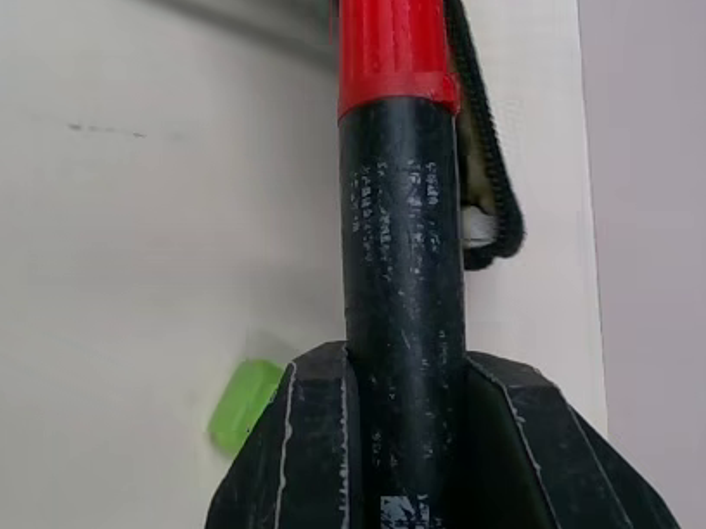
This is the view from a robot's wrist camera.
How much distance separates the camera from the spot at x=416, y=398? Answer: The camera is separated from the spot at x=416, y=398 by 8.3 cm.
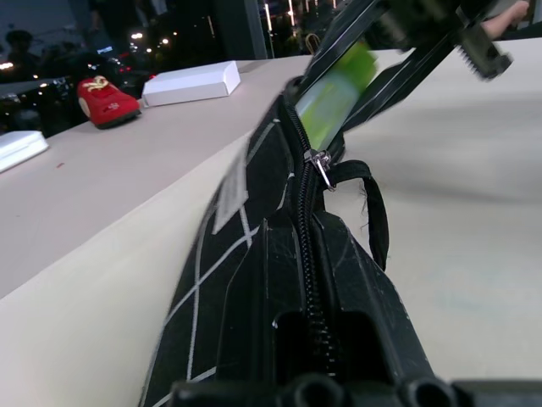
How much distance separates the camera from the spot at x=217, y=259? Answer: The camera is separated from the spot at x=217, y=259 by 12.6 cm.
